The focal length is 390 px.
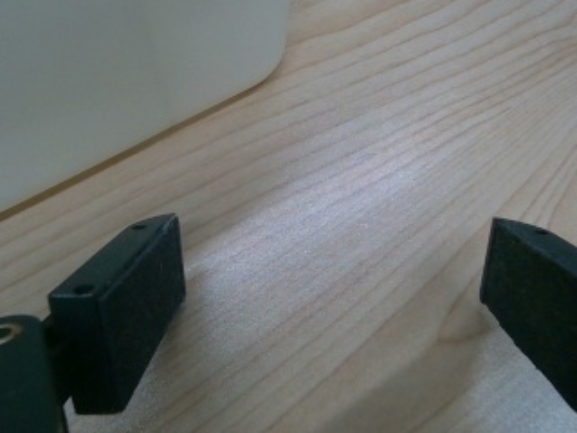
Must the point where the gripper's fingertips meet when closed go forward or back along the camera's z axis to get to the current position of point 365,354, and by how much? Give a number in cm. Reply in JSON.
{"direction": "back", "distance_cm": 1.7}

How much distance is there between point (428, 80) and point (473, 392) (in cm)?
10.7

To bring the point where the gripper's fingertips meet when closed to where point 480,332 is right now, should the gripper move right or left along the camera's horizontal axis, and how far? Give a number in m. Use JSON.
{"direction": "right", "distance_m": 0.038}

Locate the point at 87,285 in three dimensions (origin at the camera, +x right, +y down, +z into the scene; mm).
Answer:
(-32, 11, 62)

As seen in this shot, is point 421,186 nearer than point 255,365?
No

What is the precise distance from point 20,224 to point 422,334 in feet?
0.372

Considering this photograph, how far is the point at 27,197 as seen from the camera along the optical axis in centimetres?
10.9

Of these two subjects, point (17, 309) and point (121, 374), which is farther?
point (17, 309)

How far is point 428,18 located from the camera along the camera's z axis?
16.3 cm

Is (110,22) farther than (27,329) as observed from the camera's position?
Yes

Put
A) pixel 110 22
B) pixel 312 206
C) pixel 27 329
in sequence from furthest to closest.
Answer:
1. pixel 312 206
2. pixel 110 22
3. pixel 27 329

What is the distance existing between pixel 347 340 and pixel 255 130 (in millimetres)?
72

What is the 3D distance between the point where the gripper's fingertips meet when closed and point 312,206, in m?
0.012

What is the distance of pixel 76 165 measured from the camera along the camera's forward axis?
11.1 cm

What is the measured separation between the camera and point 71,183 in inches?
4.62

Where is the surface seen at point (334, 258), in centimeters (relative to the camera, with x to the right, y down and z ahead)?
(1.3, 1.2, 10.8)

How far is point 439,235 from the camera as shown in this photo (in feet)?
0.370

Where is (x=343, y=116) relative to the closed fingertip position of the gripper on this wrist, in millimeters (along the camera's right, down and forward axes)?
(7, -42, 21)

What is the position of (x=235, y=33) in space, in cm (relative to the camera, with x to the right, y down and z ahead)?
(-1.5, -5.2, 11.1)

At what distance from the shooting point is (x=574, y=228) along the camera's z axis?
0.379 feet

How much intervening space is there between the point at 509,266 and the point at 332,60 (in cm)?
10.1

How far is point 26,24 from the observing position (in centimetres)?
7.5

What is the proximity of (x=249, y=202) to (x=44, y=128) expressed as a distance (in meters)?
0.055

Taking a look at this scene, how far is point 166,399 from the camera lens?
90mm

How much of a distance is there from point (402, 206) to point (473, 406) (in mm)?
55

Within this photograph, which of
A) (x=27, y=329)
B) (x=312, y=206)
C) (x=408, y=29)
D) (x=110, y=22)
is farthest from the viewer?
(x=408, y=29)

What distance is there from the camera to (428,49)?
6.03 inches
